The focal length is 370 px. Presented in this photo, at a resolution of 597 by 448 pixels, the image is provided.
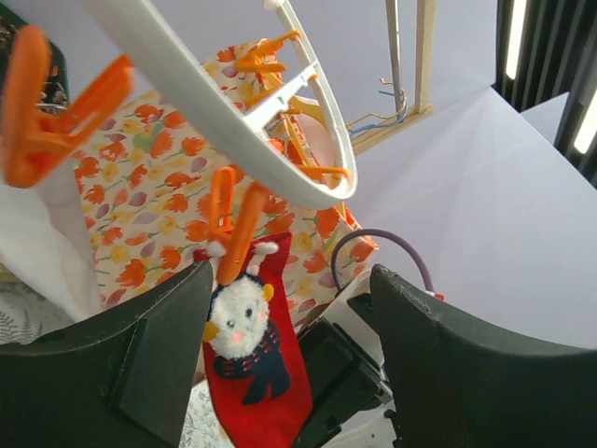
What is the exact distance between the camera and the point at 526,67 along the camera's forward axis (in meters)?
3.001

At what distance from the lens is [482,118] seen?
1070mm

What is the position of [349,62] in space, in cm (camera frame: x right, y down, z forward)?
(14.3, -40.8, 89.8)

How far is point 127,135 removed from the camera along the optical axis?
55.5cm

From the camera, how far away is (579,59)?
2459mm

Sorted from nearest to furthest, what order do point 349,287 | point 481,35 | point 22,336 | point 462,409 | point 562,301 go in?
point 462,409
point 349,287
point 22,336
point 562,301
point 481,35

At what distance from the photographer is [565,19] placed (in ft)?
7.781

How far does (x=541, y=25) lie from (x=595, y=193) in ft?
8.083

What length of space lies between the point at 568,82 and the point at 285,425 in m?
3.379

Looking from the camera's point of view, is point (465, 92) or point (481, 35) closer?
point (481, 35)

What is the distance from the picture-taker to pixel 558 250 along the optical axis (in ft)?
2.762

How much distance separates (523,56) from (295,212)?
3.458 meters

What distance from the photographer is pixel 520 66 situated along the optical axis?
3074 millimetres

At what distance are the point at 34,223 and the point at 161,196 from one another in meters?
0.181

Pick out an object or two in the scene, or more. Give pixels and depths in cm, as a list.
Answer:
- red sock (266, 384): 22.9 cm

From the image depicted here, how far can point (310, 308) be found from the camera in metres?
0.394

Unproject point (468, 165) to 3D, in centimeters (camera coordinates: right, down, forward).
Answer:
(50.0, -17.4, 102.4)

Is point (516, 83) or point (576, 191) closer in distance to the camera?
point (576, 191)
